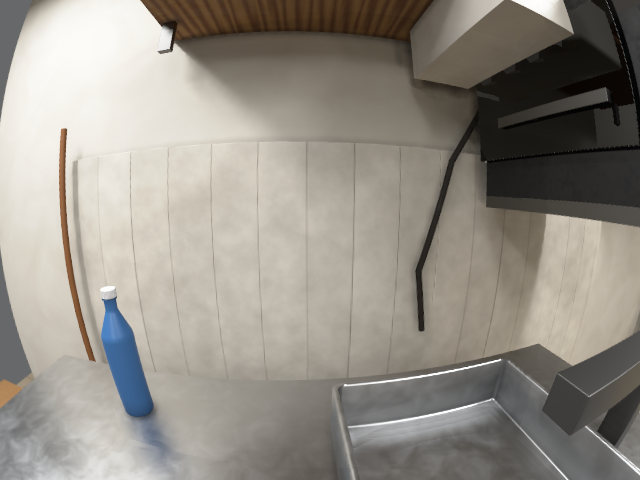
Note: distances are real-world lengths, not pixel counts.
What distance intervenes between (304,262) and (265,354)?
18.98 inches

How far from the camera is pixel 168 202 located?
1130mm

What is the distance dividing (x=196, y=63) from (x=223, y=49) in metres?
0.138

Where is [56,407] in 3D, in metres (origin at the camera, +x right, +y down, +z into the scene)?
(-0.596, 0.379, 0.384)

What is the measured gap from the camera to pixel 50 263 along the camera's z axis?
1.134 m

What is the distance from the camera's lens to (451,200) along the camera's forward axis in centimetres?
123.6

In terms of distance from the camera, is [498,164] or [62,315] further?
[62,315]

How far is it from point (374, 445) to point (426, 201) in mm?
1037

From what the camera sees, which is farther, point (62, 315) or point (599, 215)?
point (62, 315)

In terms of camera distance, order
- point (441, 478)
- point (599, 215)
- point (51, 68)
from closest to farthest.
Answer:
1. point (441, 478)
2. point (599, 215)
3. point (51, 68)

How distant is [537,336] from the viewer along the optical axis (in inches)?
56.19

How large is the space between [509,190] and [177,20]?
154.5 cm

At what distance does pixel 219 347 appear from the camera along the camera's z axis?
1249 millimetres

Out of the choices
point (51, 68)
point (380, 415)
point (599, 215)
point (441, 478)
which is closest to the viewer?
point (441, 478)

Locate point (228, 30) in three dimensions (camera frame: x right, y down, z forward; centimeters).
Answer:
(-41.2, -94.4, 102.9)

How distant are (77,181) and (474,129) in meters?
1.981

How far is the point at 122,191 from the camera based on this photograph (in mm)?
1100

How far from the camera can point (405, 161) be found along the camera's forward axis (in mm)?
1191

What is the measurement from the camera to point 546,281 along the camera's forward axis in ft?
4.487

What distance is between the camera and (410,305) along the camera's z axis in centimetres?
129.6

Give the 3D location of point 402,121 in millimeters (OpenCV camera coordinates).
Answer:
(369, -531, 1194)

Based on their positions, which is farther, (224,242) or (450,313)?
(450,313)

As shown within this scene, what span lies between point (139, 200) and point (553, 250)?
7.271 ft
